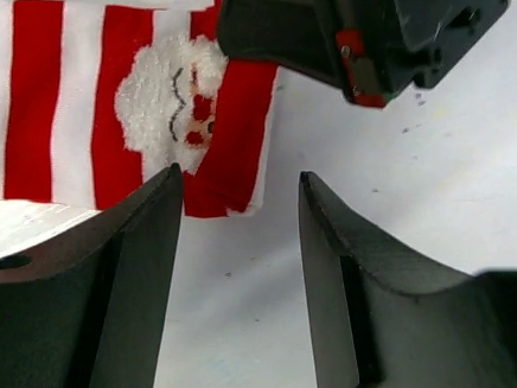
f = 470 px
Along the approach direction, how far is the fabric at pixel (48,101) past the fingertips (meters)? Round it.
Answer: 0.04
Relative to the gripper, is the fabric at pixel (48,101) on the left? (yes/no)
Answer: Yes
